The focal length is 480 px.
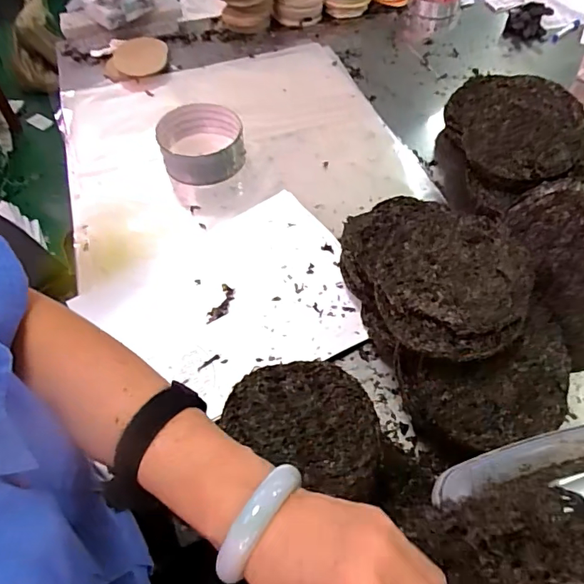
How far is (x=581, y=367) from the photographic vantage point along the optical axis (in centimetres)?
74.8

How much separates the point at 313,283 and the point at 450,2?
3.914 feet

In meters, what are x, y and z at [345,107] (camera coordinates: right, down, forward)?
(0.137, -0.473, 1.235)

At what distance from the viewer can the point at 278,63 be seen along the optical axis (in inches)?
53.97

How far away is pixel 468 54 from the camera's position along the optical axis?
4.759 feet

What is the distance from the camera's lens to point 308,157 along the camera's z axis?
110.7 cm

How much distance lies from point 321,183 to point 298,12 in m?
0.733

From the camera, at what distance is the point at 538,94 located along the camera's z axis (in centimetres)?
93.0

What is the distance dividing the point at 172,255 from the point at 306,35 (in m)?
0.919

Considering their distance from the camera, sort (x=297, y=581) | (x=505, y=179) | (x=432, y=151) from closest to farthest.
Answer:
1. (x=297, y=581)
2. (x=505, y=179)
3. (x=432, y=151)

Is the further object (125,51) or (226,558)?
(125,51)

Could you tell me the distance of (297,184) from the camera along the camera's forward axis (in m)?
1.059

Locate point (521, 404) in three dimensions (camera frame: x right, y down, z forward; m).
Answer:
(0.309, 0.151, 0.642)

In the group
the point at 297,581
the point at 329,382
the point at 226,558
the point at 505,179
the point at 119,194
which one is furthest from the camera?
the point at 119,194

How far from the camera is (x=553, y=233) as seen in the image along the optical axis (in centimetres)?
77.0

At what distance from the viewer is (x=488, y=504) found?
368 millimetres

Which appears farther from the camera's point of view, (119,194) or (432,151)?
(432,151)

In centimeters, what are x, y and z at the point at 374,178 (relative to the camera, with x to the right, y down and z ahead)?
(18.7, -25.7, 108.5)

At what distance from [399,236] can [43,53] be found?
216.2 cm

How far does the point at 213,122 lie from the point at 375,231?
531 mm

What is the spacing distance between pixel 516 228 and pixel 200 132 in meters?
0.725

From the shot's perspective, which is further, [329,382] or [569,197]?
[569,197]

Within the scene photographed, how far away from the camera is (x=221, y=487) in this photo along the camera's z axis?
282 mm
